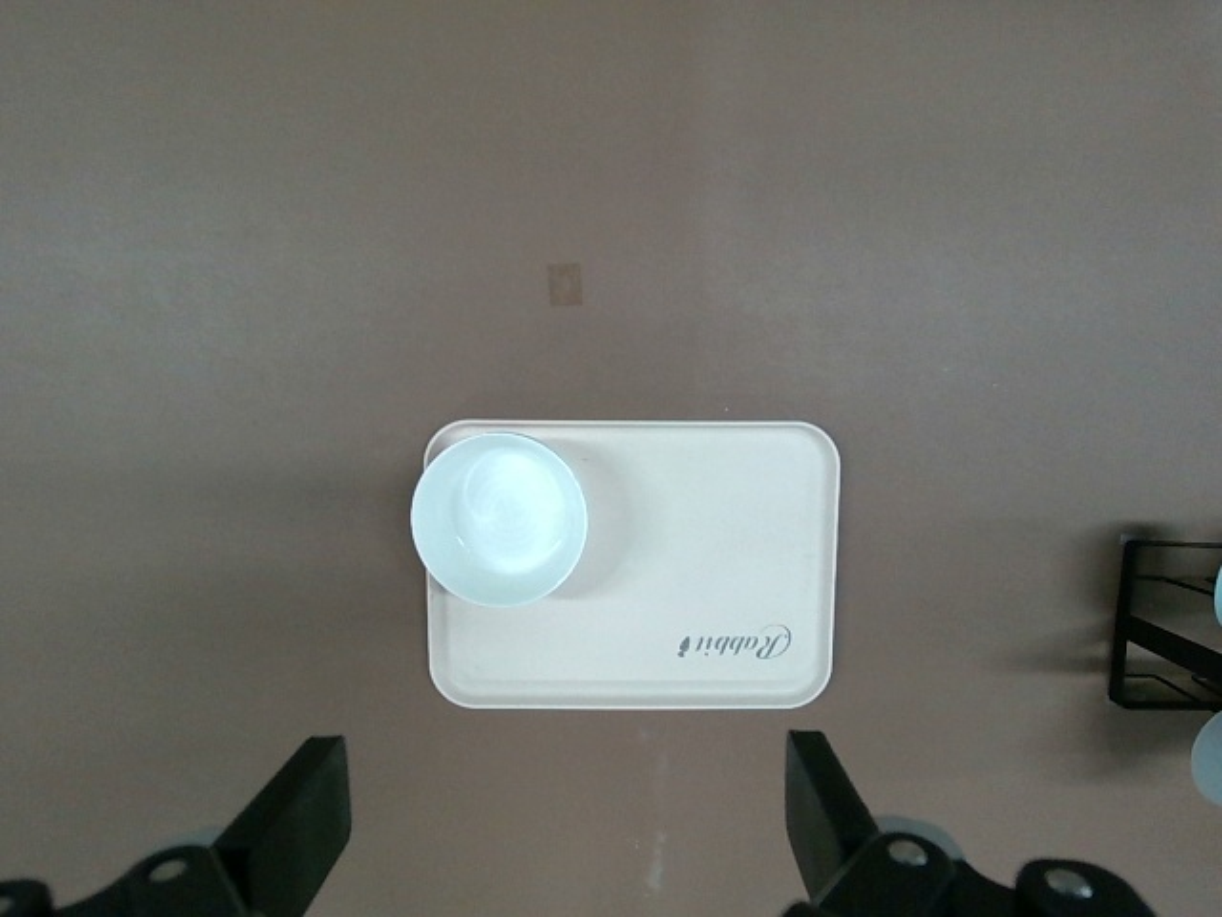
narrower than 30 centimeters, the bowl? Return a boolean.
true

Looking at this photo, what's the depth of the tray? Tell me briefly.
Roughly 56.1 centimeters.

